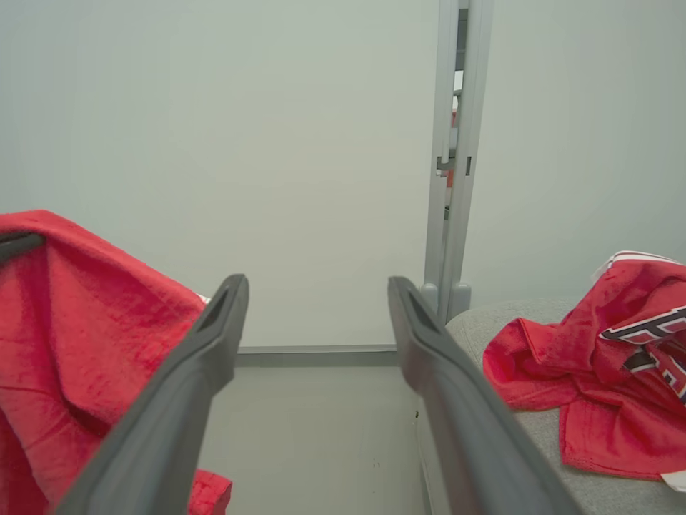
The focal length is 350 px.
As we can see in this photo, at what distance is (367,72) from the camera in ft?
1.937

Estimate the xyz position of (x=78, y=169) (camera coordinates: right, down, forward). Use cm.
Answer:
(-51.8, -17.4, 62.6)

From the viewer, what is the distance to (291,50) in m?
0.570

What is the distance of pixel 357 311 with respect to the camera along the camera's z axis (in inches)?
30.25

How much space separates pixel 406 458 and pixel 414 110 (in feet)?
1.995

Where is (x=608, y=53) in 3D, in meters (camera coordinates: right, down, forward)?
(0.426, -0.328, 0.582)

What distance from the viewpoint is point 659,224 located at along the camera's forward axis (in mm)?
695

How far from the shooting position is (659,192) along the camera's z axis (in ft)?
2.203

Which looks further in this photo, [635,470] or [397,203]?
[397,203]

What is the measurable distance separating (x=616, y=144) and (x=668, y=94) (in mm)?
106

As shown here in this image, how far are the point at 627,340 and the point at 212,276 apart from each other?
66.6 centimetres

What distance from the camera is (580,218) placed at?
69.1 cm

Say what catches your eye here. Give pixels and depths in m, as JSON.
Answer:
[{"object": "logo garment", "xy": [634, 379], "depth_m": 0.291}]

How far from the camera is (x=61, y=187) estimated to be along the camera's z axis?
63.9 cm

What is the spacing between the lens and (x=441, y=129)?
63.2 centimetres

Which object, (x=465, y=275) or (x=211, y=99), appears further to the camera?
(x=465, y=275)

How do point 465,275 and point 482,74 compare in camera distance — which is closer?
point 482,74

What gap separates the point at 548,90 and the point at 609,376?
1.663 feet
